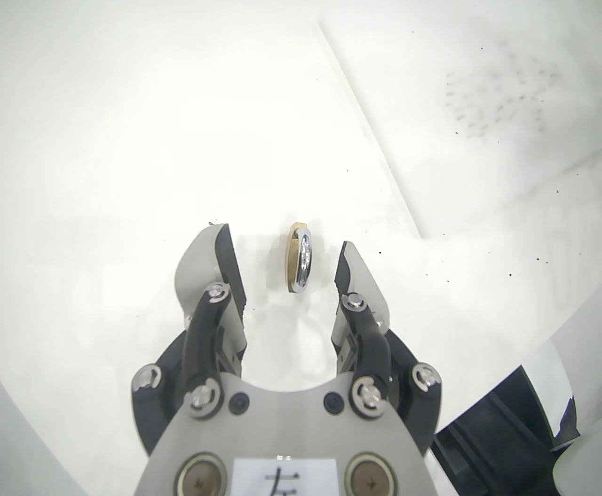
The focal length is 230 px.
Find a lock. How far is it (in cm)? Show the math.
Location: (298, 263)
Edges: (285, 257), (311, 258)
Apparent size = sqrt((311 - 285)**2 + (258 - 257)**2) = 26 px
Physical size ~ 1.7 cm
Distance = focal length * physical size / apparent size = 230 * 1.7 / 26 = 15.0 cm
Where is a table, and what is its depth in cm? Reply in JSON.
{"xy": [141, 141], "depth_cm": 16.6}
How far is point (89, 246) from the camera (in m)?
0.165
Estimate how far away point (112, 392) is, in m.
0.170
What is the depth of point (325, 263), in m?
0.179
